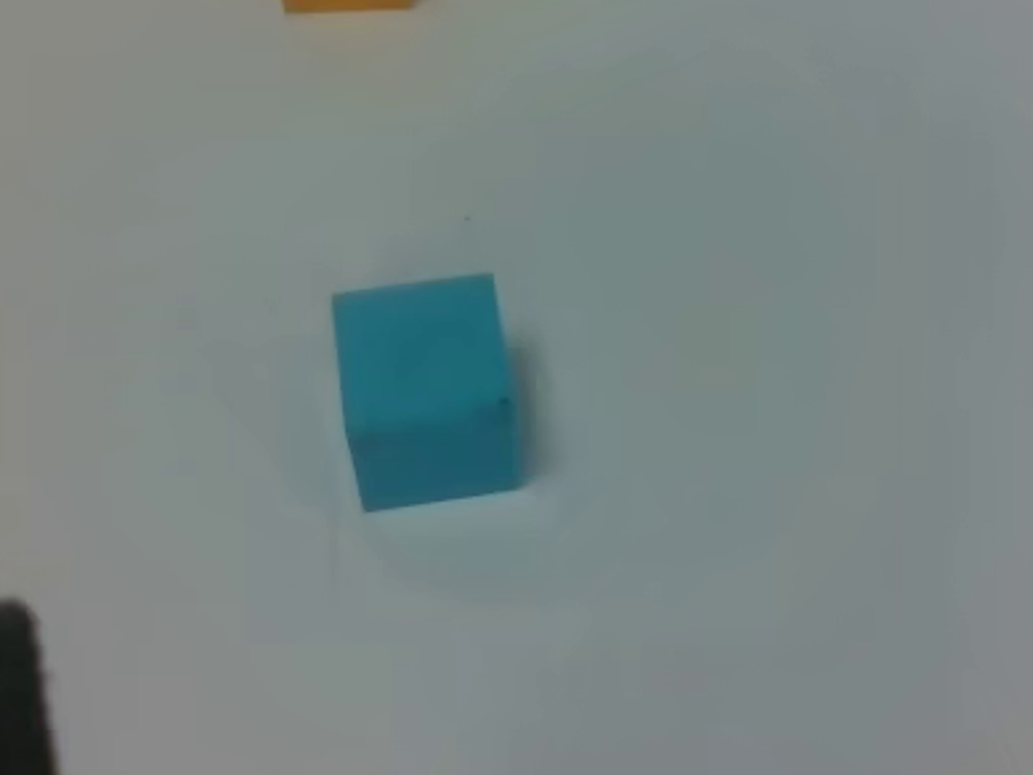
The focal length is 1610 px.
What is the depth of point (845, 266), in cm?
44.4
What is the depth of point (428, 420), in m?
0.358
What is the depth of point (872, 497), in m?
0.399
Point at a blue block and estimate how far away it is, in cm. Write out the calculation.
Pixel: (420, 349)
Opposite edges: (342, 403), (511, 381)
Size in pixels = sqrt((511 - 342)**2 + (403 - 381)**2) = 170 px
True size ~ 3.8 cm
Distance = focal length * true size / size in pixels = 1610 * 3.8 / 170 = 36.0 cm
